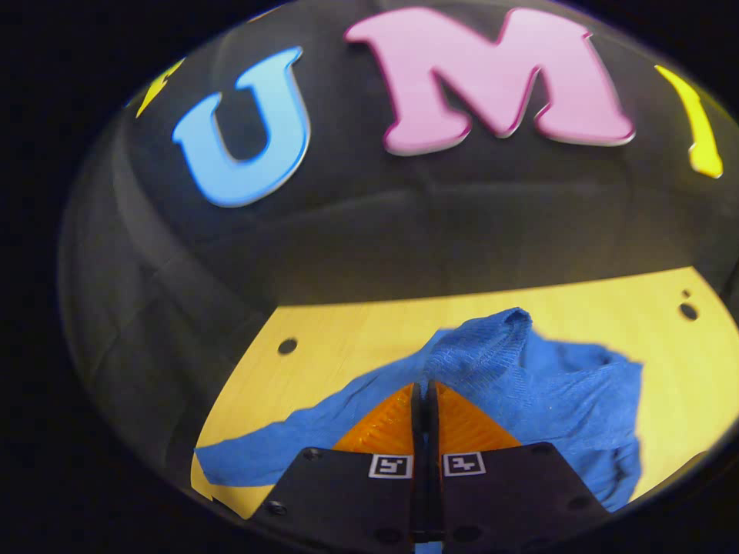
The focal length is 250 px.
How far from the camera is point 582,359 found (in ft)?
0.754

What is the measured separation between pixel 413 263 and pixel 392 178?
182mm

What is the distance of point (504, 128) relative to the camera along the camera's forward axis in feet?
0.752

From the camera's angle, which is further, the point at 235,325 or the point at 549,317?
the point at 235,325

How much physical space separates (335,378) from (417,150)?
0.433 meters

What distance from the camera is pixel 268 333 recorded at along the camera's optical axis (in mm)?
588

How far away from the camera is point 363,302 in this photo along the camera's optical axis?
55.8 centimetres

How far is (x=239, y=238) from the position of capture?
48.2 centimetres

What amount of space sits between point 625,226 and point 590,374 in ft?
0.989

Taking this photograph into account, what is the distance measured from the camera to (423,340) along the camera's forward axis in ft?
1.355

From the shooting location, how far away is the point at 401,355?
400 mm

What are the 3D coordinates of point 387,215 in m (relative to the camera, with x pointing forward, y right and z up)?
(0.381, 0.026, 0.112)

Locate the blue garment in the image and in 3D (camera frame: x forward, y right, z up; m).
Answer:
[563, 392], at (0.206, 0.235, -0.169)

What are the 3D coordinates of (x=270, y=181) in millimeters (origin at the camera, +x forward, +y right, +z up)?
(366, -175, 180)

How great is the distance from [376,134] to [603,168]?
340 mm

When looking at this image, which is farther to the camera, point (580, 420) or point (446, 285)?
point (446, 285)

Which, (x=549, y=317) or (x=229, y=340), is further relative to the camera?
(x=229, y=340)

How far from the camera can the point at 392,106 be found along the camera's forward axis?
0.252m

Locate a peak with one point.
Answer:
(509,321)
